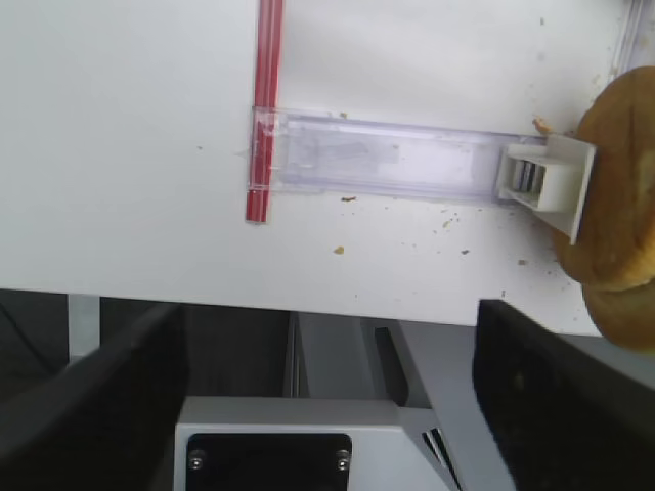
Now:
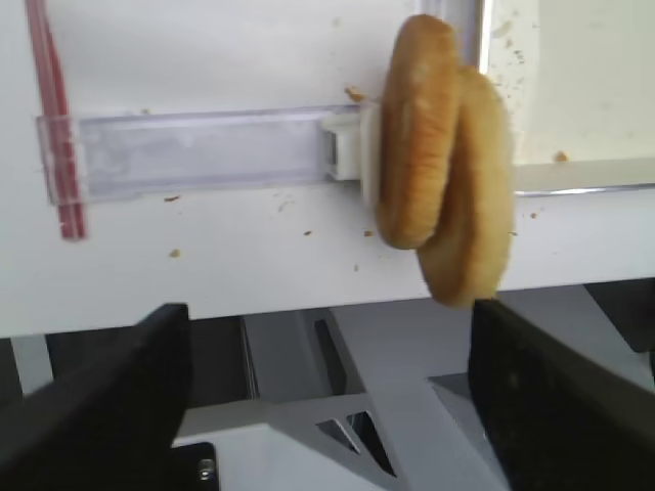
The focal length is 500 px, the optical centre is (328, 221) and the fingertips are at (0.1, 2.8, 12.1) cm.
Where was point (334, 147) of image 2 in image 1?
[529, 177]
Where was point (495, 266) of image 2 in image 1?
out of view
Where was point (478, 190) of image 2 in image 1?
out of view
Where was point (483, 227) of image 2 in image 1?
out of view
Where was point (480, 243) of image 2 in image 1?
out of view
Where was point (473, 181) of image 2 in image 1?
out of view
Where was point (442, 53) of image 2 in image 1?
out of view
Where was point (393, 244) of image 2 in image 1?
[592, 284]
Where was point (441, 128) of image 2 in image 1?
out of view
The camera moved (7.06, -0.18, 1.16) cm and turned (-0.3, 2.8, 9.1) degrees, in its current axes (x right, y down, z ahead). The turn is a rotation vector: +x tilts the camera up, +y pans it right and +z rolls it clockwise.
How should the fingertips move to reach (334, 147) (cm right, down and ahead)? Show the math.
Match in image 1: (529, 177)
Lens distortion: small
Corrected for the turn = (529, 177) rotated by (0.3, -2.8, -9.1) degrees = (492, 146)
Parallax in x = 492 − 334 = 158 px
Pixels from centre = 492 − 328 = 164 px
Depth = (focal length × move right − pixels from centre × move ahead) / parallax = (500 × 7.06 − 164 × 1.16) / 158 = (3530 − 190.24) / 158 = 3339.76 / 158 = 21.1 cm
Right of the camera = (x − centre x) × depth / focal length = (334 − 328) × 21.1 / 500 = 0.3 cm
Down from the camera = (y − centre y) × depth / focal length = (147 − 221) × 21.1 / 500 = -3.1 cm
From the fingertips = (right, down, depth) − fingertips = (0.3, -3.1, 21.1) − (0.1, 2.8, 12.1) = (0.2, -5.9, 9.0) cm
Between the fingers? no
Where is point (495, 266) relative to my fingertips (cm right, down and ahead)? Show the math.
Match in image 1: out of view, so can't triangulate
Estimated depth ≈ 16.5 cm
Right of the camera = (x − centre x) × depth / focal length = (495 − 328) × 16.5 / 500 = 5.5 cm
Down from the camera = (y − centre y) × depth / focal length = (266 − 221) × 16.5 / 500 = 1.5 cm
From the fingertips = (right, down, depth) − fingertips = (5.5, 1.5, 16.5) − (0.1, 2.8, 12.1) = (5.4, -1.3, 4.4) cm
Between the fingers? no
